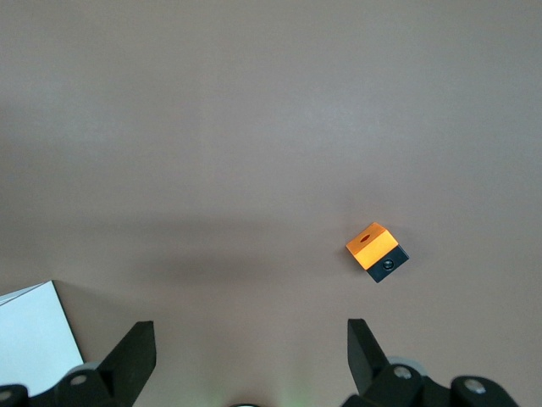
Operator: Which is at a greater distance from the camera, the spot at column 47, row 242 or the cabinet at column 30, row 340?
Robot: spot at column 47, row 242
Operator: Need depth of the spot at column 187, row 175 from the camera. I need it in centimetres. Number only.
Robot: 62.3
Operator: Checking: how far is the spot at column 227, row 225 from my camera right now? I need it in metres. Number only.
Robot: 0.633
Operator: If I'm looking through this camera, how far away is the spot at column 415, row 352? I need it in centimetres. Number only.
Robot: 65.6
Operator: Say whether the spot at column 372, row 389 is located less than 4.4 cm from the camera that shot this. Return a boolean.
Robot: false
